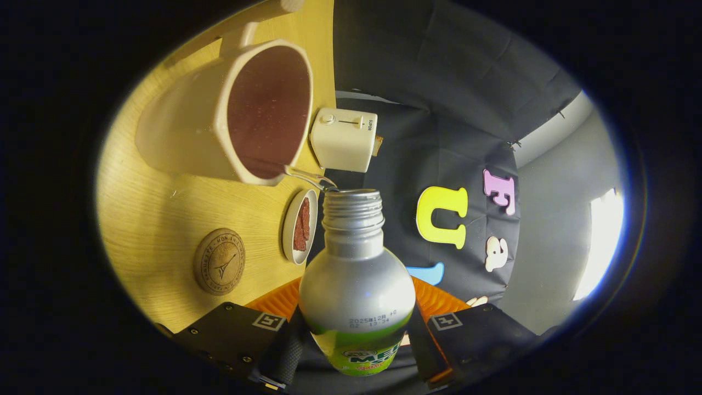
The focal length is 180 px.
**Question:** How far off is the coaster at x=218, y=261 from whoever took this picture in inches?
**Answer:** In this image, the depth of the coaster at x=218, y=261 is roughly 5.7 in.

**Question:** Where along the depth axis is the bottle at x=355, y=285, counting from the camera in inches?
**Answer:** The distance between the camera and the bottle at x=355, y=285 comes out to 3.0 in.

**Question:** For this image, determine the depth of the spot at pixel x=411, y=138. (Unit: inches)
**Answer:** The spot at pixel x=411, y=138 appears at a camera distance of 32.6 in.

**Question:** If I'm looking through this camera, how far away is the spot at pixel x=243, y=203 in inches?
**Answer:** The range from the camera to the spot at pixel x=243, y=203 is 8.0 in.

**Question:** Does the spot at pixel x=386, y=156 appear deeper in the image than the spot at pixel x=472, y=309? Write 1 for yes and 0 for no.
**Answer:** 1

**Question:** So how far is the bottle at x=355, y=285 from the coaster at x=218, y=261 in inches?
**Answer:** Measured point to point, the bottle at x=355, y=285 and the coaster at x=218, y=261 are 6.7 in apart.

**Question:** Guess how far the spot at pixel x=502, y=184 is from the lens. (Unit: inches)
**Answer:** The z-distance from the camera to the spot at pixel x=502, y=184 is 34.7 in.

